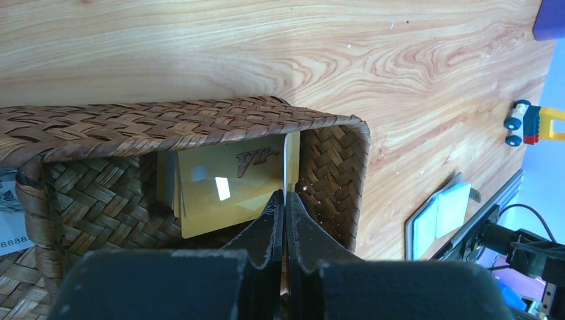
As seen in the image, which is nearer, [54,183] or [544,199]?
[54,183]

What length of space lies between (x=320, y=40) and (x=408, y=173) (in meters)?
0.24

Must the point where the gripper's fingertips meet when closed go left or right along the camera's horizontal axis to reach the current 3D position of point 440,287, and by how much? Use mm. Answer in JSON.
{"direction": "right", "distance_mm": 18}

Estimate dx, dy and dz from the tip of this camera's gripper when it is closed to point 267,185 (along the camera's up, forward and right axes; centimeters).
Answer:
(0.2, 4.7, -1.2)

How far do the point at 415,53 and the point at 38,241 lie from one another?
34.4cm

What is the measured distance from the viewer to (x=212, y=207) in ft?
0.57

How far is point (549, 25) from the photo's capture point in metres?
0.53

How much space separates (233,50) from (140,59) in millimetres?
56

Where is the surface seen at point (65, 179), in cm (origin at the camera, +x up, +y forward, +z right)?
(-0.9, 14.4, -11.3)

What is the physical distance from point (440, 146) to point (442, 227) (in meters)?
0.15

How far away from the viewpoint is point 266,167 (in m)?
0.19

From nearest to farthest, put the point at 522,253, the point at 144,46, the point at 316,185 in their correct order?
the point at 144,46 → the point at 316,185 → the point at 522,253

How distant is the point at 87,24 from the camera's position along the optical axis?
135 millimetres

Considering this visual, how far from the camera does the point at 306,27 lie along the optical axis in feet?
0.70

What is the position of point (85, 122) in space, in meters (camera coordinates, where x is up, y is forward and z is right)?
(0.015, 0.106, -0.075)

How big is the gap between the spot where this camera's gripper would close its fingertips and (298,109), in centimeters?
5.6

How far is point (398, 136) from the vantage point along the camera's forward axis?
342mm

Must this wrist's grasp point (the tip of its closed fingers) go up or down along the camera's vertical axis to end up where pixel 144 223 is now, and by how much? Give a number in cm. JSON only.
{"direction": "down", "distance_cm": 2.0}

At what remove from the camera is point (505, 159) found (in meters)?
0.68

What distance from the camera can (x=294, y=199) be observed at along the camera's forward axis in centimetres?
12.6

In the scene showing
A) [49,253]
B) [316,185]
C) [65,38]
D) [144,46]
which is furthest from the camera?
[316,185]

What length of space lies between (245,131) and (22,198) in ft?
0.23

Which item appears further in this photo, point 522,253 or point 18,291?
point 522,253

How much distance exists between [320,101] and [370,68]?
7.0 centimetres

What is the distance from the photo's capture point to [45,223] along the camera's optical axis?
81mm

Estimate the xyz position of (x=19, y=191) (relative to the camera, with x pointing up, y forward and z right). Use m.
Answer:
(-0.007, 0.076, -0.071)
